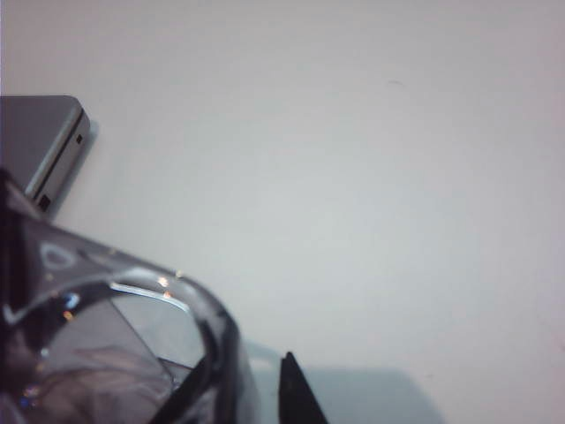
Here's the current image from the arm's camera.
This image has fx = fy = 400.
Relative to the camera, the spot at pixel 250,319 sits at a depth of 0.16 metres.
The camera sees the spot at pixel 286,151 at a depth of 0.21 metres.
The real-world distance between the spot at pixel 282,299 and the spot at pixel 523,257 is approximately 0.10 metres.
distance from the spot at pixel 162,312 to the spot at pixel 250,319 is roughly 0.04 metres
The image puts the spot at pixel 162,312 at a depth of 0.17 metres.
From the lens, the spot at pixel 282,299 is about 0.16 metres away.
